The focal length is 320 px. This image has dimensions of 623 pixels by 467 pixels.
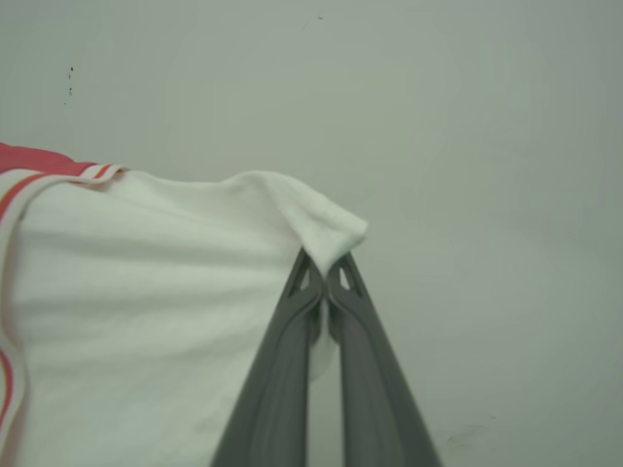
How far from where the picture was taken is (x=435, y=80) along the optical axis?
14.79 inches

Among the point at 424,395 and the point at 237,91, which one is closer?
the point at 237,91

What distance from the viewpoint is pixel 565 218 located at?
40.3cm

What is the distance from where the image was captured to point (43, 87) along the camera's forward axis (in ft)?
1.293

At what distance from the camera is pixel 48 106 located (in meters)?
0.398

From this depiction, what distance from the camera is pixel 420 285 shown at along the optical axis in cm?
43.2

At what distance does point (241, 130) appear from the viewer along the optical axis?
0.397 m

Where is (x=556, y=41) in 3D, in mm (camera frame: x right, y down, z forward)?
(296, -232, 359)

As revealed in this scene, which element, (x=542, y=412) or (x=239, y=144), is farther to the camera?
(x=542, y=412)

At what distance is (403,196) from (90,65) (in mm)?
423

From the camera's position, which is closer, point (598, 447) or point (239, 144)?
point (239, 144)

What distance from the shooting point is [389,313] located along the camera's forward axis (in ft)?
1.451

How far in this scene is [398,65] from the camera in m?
0.374

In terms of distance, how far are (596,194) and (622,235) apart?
74 mm

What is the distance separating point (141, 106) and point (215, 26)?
133mm

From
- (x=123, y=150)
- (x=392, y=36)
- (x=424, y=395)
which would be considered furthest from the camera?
(x=424, y=395)

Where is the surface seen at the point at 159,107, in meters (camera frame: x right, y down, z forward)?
(-0.189, -0.157, 0.395)

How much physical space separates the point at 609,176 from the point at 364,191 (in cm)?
32.1

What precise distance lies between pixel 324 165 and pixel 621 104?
0.383 m

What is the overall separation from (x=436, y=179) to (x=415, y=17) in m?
0.193

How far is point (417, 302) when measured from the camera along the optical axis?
1.434 ft

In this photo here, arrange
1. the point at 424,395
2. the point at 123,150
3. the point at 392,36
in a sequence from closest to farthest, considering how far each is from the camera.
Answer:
the point at 392,36
the point at 123,150
the point at 424,395

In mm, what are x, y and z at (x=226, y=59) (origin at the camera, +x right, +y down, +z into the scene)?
(-103, -210, 381)
